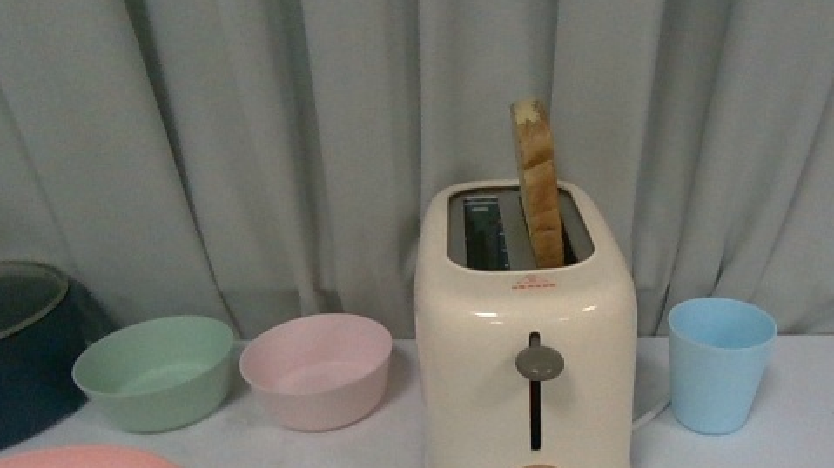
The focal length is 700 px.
To set a cup down as far from the light blue cup as possible, which side of the image should it go on, left or right?
A) right
B) left
B) left
Is the claim 'the light blue cup is not on the left side of the photo' correct?
A) no
B) yes
B) yes
